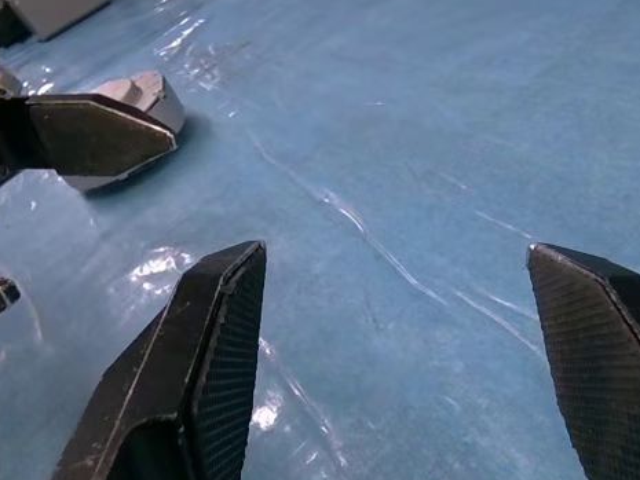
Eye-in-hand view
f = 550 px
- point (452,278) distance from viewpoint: 18cm
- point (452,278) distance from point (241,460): 11cm
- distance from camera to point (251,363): 9cm
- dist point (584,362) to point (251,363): 5cm
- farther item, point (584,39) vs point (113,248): point (113,248)
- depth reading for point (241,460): 8cm
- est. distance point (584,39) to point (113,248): 24cm
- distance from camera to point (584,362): 8cm
